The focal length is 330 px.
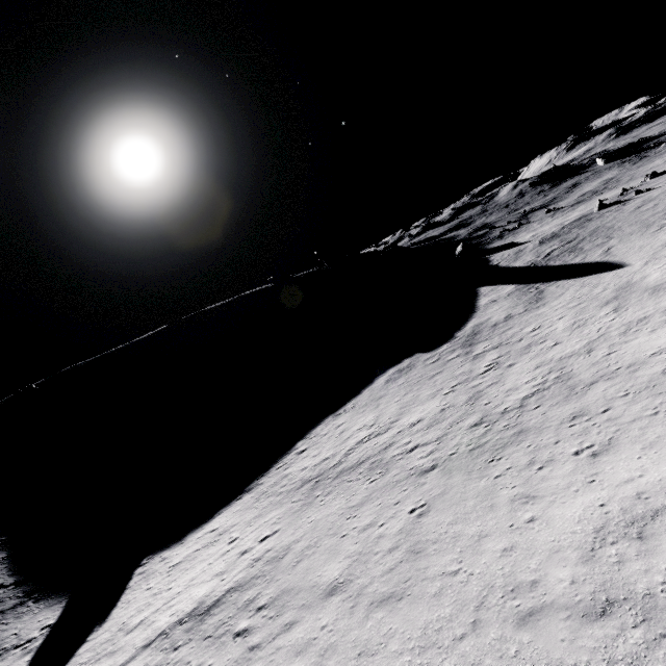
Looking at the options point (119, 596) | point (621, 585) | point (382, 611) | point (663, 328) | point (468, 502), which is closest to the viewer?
point (621, 585)

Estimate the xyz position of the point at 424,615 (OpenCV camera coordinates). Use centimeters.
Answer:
(255, 793, 934)

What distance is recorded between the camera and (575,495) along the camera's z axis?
34.3ft

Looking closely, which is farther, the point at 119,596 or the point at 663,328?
the point at 119,596

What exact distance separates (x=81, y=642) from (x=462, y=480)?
23.1 metres

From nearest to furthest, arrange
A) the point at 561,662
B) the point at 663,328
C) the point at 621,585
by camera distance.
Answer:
the point at 561,662 < the point at 621,585 < the point at 663,328

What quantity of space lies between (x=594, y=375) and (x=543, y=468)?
7289 mm

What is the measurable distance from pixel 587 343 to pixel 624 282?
34.8ft

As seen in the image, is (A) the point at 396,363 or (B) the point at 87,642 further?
(A) the point at 396,363

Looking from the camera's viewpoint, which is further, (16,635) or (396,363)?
(396,363)

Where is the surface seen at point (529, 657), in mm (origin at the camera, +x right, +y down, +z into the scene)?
(4291, 7092, 7285)

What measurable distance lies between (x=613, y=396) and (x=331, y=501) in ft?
46.6

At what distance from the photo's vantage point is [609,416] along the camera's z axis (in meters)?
13.1

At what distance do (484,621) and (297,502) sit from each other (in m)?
13.9

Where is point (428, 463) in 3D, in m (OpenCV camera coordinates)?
(4.70, 6.45, 16.45)

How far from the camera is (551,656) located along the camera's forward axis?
23.3 feet

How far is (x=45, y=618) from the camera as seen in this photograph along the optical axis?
22.5m

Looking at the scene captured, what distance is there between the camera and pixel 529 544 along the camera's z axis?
9742 mm

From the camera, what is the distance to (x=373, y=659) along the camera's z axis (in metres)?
8.94

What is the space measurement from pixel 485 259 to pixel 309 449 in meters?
48.3

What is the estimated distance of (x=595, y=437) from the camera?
12.4 meters

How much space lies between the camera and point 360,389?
34.6m

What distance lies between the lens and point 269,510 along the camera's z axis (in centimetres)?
2180
